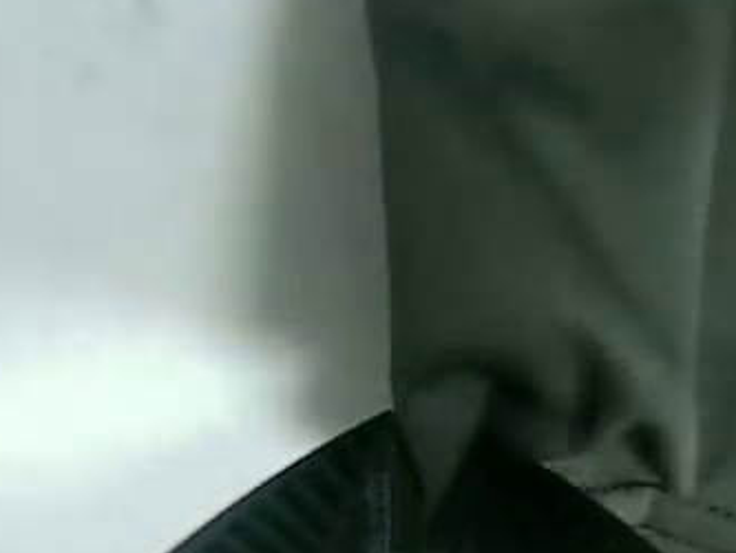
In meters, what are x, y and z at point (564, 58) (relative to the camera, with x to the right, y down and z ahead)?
(0.024, -0.026, 0.120)

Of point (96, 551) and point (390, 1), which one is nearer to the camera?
point (390, 1)

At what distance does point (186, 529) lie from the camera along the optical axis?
14.9 cm

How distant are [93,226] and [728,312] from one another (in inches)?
3.31

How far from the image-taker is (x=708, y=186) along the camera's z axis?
0.122 metres

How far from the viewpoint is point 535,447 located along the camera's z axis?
13.2cm

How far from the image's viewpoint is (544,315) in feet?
0.418

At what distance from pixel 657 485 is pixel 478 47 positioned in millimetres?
66

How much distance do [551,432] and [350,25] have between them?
59 mm

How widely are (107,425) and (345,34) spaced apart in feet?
0.209

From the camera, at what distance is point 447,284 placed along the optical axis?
0.128 metres

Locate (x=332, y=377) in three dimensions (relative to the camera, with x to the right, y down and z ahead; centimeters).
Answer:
(-0.5, 1.4, 14.0)

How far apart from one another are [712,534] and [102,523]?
8.8cm

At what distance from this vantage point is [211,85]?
130 millimetres

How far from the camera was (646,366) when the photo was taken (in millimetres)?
130

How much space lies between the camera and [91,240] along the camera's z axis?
13.7 centimetres

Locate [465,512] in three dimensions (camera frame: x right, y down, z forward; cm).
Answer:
(1.2, 3.0, 12.5)

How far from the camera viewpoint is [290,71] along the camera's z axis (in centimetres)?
12.8

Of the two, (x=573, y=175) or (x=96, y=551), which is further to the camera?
(x=96, y=551)
